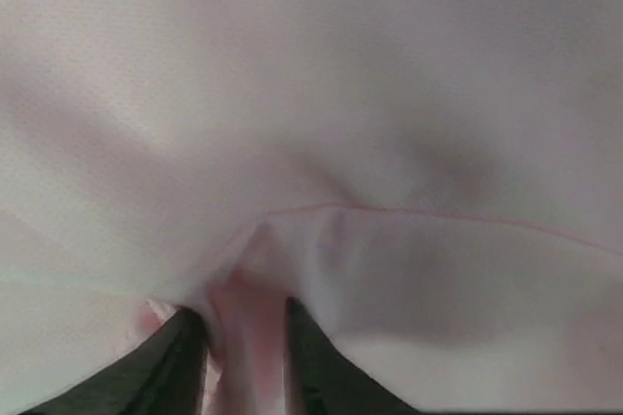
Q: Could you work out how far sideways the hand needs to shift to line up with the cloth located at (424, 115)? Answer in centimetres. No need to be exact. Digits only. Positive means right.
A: +4
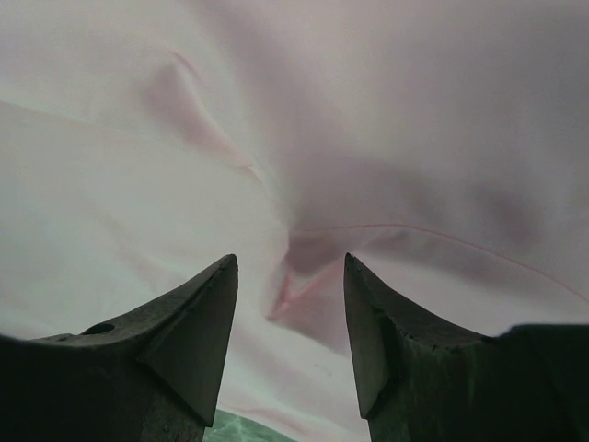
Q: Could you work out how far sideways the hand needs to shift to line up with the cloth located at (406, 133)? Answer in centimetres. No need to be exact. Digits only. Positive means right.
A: +5
